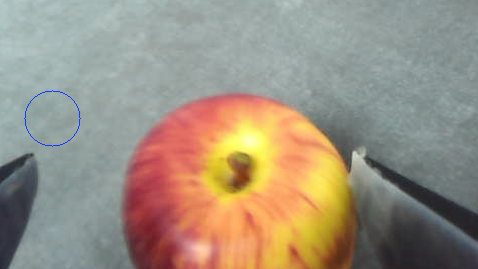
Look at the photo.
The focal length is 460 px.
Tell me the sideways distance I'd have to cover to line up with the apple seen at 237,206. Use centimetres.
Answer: Right by 1.0 centimetres.
